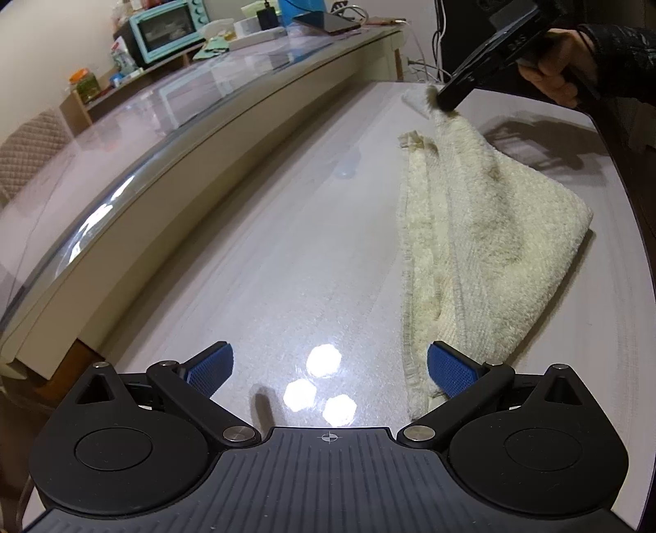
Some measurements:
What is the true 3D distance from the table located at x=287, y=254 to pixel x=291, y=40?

536 mm

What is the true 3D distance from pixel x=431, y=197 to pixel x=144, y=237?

241 mm

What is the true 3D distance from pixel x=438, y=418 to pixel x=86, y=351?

272 mm

